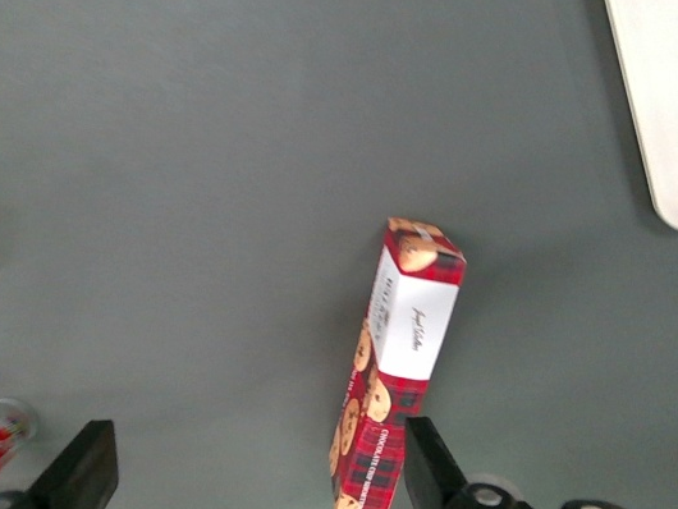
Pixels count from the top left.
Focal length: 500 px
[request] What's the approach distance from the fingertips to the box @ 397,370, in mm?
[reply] 185
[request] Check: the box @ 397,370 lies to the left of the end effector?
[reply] Nope.
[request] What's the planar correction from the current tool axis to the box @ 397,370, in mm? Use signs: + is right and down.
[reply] [88, 57]
